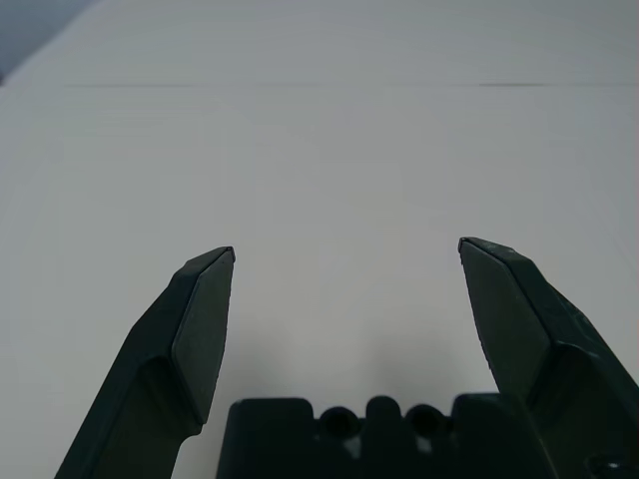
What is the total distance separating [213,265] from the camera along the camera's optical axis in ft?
0.345

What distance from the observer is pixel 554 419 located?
0.259ft

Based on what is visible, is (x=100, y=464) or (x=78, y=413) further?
(x=78, y=413)

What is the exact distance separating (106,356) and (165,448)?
0.116 metres

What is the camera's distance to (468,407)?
0.206 ft

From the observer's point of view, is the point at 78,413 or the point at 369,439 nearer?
the point at 369,439

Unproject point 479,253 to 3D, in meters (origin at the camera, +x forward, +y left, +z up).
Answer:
(0.108, -0.044, -0.004)

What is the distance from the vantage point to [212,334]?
3.91 inches

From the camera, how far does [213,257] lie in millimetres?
110

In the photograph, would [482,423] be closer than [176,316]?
Yes

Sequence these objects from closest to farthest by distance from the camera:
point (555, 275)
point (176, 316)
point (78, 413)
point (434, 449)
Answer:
point (434, 449), point (176, 316), point (78, 413), point (555, 275)

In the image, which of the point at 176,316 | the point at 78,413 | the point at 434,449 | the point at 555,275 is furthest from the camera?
the point at 555,275

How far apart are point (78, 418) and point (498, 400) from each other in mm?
162

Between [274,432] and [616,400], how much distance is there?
0.056 meters

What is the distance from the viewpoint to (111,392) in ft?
0.225

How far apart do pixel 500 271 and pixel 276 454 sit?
6.8 centimetres

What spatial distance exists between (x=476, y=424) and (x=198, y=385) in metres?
0.057

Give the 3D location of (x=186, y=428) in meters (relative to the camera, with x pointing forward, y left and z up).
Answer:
(0.086, 0.029, -0.041)

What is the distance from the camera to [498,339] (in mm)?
97

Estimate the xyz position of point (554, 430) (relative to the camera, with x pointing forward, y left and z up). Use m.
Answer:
(0.079, -0.047, -0.038)

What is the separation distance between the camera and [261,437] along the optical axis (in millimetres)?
59

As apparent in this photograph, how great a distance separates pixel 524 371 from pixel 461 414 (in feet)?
0.101

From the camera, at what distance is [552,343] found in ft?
0.246
